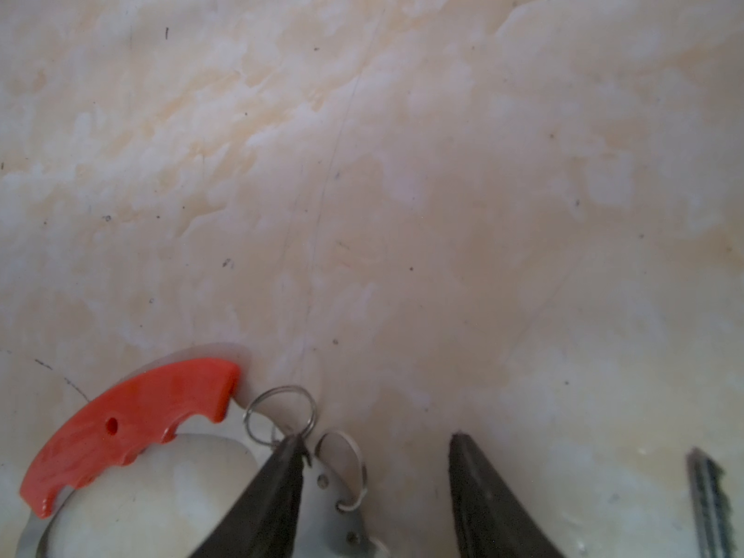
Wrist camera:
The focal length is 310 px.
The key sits 8.7 cm from the gripper's fingertips.
